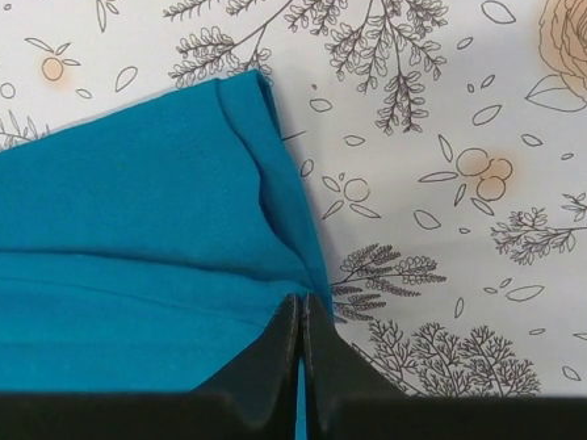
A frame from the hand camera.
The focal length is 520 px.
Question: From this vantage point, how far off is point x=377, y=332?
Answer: 0.178 m

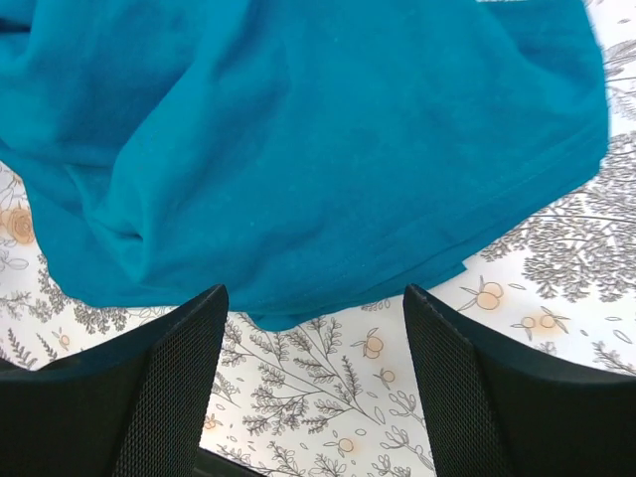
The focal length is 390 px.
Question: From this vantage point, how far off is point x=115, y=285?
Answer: 0.251 m

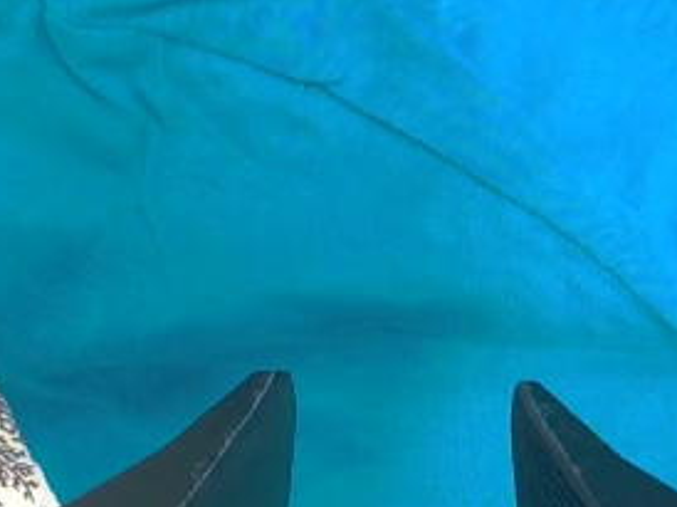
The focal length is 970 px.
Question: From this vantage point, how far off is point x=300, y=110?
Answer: 0.159 m

